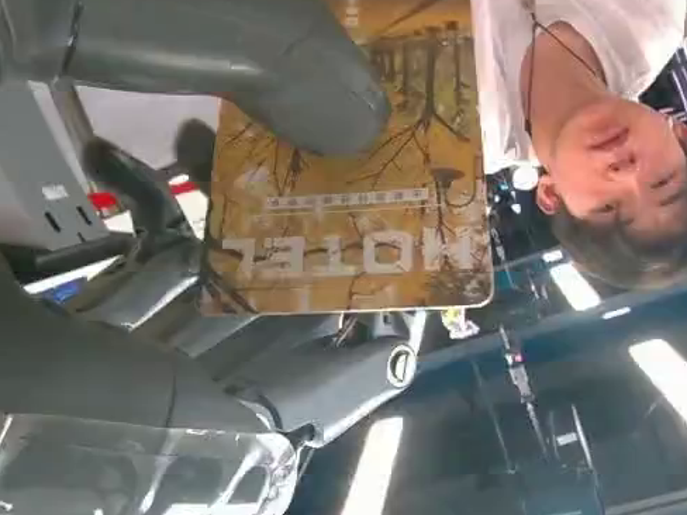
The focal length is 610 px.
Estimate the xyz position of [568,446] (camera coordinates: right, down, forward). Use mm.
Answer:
(754, 634, 2034)

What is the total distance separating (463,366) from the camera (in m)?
4.460

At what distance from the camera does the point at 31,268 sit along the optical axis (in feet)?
3.820

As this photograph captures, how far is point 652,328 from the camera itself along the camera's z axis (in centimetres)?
404.0

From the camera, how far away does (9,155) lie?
4.026 ft

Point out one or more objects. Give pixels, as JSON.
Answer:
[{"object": "hotel card", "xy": [365, 221]}]

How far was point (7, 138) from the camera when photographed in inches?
48.79

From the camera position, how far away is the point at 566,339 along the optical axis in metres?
4.149

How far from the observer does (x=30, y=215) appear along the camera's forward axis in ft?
3.988

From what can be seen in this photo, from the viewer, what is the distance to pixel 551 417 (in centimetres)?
211.3
